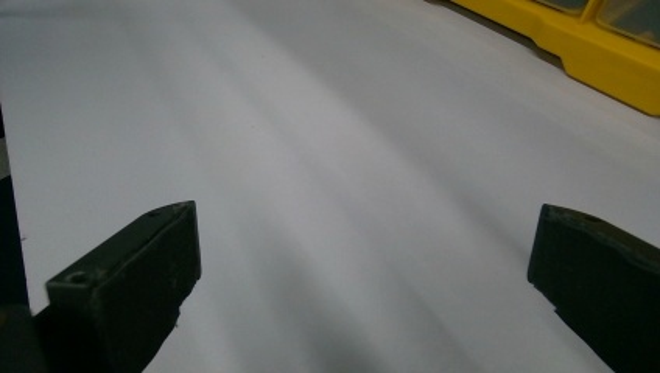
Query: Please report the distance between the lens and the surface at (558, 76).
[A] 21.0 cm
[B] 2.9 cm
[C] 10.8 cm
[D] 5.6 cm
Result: [A] 21.0 cm
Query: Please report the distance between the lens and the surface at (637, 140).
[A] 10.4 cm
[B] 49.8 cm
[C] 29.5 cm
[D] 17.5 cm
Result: [D] 17.5 cm
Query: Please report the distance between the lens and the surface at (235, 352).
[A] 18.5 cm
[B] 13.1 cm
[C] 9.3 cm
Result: [B] 13.1 cm
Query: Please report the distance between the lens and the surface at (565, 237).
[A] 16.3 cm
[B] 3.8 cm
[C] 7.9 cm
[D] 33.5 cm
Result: [C] 7.9 cm
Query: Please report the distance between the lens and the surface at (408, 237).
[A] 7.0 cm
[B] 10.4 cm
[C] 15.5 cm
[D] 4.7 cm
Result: [C] 15.5 cm
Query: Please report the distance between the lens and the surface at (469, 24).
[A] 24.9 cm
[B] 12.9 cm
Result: [A] 24.9 cm
